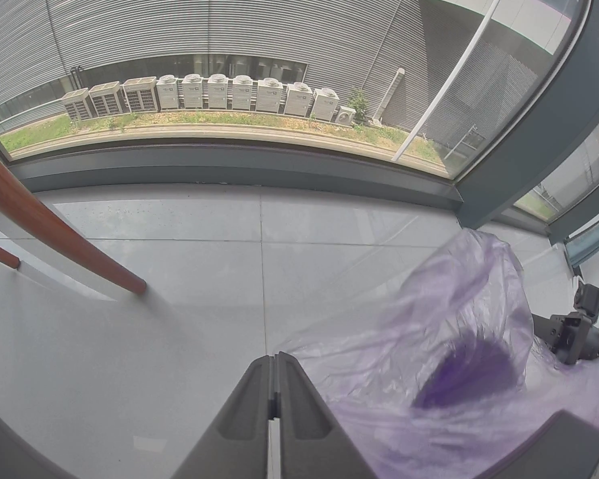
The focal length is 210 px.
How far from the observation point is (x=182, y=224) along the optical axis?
34.7 cm

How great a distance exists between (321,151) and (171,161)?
0.33m

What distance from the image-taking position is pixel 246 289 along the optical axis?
328 mm

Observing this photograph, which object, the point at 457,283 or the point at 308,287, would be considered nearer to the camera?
the point at 308,287

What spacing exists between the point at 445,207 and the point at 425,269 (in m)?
0.28

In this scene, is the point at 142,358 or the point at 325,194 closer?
the point at 142,358

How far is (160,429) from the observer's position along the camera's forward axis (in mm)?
187

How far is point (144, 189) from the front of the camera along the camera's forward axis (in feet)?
1.17

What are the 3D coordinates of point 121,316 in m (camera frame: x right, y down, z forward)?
(-0.275, 0.121, 0.242)

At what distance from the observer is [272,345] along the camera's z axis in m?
0.30

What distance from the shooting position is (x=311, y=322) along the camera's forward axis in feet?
1.09

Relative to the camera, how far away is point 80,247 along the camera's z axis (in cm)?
13.1

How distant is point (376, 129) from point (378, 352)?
0.47 metres

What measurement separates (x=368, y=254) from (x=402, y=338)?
18.1cm

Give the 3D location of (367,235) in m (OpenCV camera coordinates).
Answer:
(0.149, -0.008, 0.456)

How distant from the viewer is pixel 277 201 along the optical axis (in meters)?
0.43

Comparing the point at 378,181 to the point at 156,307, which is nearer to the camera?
the point at 156,307

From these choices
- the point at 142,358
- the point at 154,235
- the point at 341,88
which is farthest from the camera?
the point at 341,88

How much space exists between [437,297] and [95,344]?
0.67m

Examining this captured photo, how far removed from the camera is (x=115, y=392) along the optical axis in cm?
18.7

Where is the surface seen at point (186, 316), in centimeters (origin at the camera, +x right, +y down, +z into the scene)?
(-17.1, 11.9, 27.9)

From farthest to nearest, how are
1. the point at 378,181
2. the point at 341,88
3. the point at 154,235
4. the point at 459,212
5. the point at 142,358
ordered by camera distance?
1. the point at 459,212
2. the point at 378,181
3. the point at 341,88
4. the point at 154,235
5. the point at 142,358

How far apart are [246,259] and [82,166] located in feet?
1.37
